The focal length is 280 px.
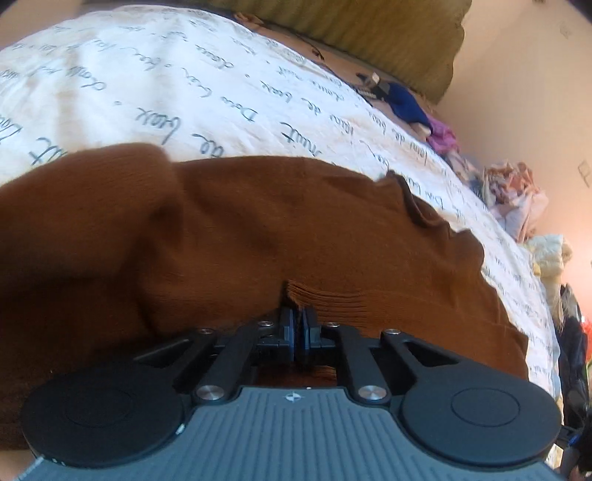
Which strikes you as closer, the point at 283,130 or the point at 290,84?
the point at 283,130

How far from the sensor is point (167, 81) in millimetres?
164

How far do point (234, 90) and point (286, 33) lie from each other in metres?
0.68

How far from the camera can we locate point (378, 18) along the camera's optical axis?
733 mm

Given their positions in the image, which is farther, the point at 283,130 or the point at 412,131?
the point at 412,131

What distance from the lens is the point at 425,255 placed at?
0.794ft

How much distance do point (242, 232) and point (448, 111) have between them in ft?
7.11

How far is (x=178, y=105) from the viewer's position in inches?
6.33

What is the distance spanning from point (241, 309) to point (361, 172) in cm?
18.5

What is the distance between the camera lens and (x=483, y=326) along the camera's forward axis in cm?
25.7

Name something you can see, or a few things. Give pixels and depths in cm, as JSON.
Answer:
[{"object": "brown knit garment", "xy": [296, 236], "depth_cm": 16.3}]

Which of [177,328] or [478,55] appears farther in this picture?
[478,55]

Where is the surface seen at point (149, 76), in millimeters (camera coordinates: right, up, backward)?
(-106, 127, -156)

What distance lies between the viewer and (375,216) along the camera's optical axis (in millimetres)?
226

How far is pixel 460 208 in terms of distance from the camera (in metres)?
0.35

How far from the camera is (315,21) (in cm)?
66.7

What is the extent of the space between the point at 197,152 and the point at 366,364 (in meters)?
0.15

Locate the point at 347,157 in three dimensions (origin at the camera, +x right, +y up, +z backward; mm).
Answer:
(53, 87, -251)
